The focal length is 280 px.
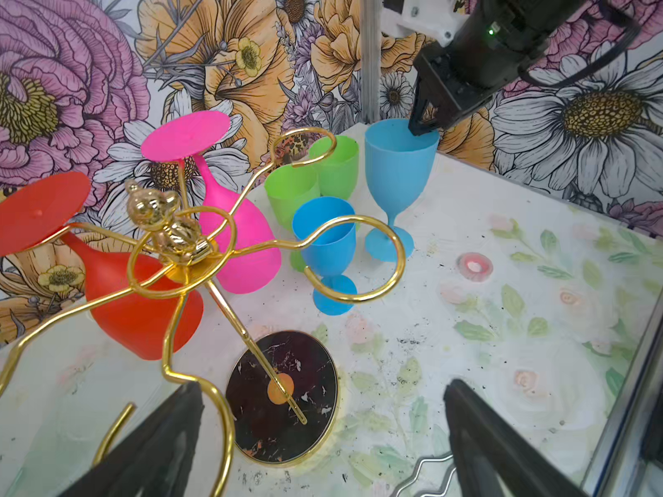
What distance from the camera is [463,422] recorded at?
0.306 ft

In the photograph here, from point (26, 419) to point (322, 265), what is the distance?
48.6 centimetres

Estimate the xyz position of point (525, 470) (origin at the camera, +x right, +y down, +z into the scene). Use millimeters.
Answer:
(45, 48, 68)

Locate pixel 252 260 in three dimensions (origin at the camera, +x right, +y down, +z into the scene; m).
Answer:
(-0.085, 0.011, 0.298)

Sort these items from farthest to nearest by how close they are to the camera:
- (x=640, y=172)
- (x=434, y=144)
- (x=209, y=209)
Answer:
(x=640, y=172) → (x=434, y=144) → (x=209, y=209)

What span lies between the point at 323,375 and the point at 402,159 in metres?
0.278

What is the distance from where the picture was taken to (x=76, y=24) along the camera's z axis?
378mm

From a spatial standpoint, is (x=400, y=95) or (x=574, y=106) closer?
(x=574, y=106)

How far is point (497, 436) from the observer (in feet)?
0.255

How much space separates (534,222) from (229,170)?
0.639 metres

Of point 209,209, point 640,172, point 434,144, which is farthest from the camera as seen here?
point 640,172

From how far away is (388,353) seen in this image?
410mm

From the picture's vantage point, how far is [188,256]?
0.160 metres

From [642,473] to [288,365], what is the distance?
1.313 feet

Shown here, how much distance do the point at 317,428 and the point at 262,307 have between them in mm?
201

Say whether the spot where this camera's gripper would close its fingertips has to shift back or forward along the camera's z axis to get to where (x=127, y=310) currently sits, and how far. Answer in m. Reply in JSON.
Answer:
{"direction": "forward", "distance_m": 0.145}

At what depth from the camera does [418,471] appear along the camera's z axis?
325 millimetres

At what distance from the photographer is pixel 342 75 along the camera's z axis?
74.1 cm

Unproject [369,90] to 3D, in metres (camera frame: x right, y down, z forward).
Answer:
(0.111, -0.434, 0.811)

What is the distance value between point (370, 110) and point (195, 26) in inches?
20.52

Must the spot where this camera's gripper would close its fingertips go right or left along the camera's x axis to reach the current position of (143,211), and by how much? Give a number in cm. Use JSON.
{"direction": "left", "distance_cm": 9.2}

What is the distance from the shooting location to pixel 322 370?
385 mm

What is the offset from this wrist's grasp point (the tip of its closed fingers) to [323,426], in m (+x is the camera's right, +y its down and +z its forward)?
(-0.007, 0.153, 0.248)

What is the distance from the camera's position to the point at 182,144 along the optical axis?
0.731 feet

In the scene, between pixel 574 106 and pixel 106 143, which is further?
pixel 574 106

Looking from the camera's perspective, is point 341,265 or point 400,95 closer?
point 341,265

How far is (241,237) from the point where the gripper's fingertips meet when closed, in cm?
21.4
